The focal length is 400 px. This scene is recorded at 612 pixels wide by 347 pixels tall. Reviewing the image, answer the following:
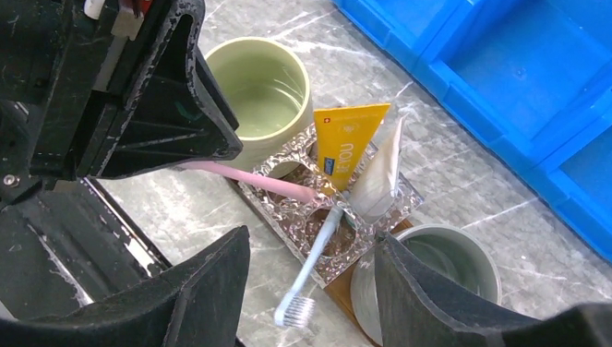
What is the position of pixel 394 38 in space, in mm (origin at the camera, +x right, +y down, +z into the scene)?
(90, -137, 408)

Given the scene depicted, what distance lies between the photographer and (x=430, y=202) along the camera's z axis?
406 millimetres

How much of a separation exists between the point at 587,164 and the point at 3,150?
60.4 centimetres

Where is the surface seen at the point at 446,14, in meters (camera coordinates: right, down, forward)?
(0.129, -0.146, 0.365)

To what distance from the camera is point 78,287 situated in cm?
37.0

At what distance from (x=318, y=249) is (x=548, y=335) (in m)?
0.240

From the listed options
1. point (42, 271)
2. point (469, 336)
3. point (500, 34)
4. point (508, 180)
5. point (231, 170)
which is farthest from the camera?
point (500, 34)

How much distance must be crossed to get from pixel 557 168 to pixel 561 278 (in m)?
0.115

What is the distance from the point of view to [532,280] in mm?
383

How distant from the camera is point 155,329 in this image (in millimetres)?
69

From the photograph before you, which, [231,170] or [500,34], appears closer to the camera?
[231,170]

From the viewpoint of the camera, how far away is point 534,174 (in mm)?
373

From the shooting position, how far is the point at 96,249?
38.3 cm

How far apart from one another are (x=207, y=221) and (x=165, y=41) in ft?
0.931

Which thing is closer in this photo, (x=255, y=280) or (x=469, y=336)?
(x=469, y=336)

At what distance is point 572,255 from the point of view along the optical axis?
391mm

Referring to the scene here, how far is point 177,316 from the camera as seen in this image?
0.258 feet

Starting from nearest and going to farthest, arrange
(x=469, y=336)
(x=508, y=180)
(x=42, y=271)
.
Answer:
(x=469, y=336) < (x=42, y=271) < (x=508, y=180)

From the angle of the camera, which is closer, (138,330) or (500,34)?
(138,330)

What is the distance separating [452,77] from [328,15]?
0.568 ft

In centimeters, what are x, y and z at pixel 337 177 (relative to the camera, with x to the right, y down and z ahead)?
(2.5, 0.3, 31.4)

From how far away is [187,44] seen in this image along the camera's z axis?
0.458 feet

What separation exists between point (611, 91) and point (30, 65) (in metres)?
0.394
